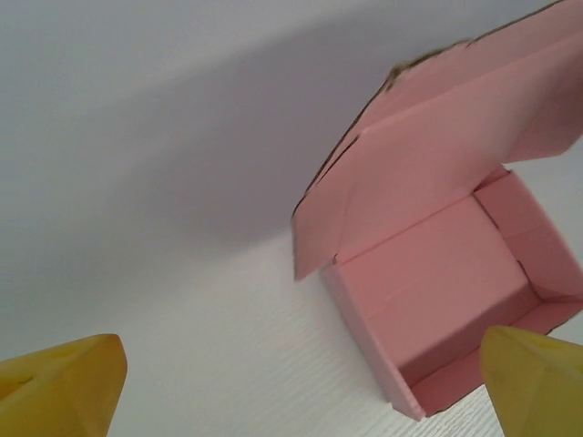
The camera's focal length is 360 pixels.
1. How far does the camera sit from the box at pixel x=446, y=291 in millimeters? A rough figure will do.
Roughly 266 millimeters
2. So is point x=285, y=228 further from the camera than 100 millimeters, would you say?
Yes
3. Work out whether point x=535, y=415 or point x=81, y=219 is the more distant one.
Point x=81, y=219
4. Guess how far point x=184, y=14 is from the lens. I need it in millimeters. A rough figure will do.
Roughly 305 millimeters
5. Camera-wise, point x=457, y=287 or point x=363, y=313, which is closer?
Point x=363, y=313
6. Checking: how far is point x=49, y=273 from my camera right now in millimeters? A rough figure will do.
Roughly 231 millimeters
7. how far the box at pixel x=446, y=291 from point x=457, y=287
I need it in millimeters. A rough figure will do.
Roughly 10 millimeters
